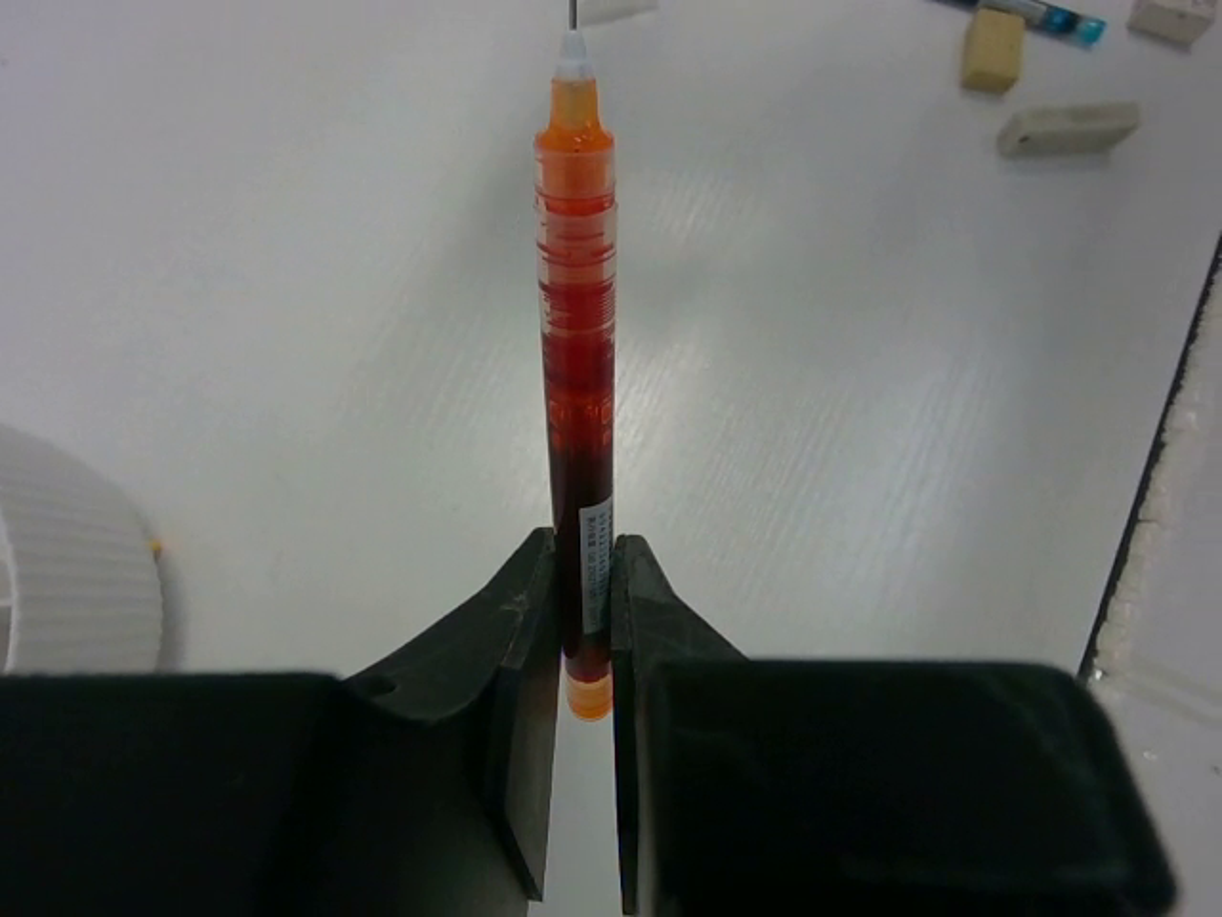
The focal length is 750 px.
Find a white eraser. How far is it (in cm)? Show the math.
Position in the image: (1072, 128)
Edges: (998, 134), (1136, 126)
Size in the image = sqrt((1136 - 998)**2 + (134 - 126)**2) = 138 px
Physical size ~ 5.7 cm
Depth = focal length * physical size / size in the image = 750 * 5.7 / 138 = 31.0 cm
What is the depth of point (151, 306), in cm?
29.5
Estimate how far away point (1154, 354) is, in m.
0.318
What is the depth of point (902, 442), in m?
0.304
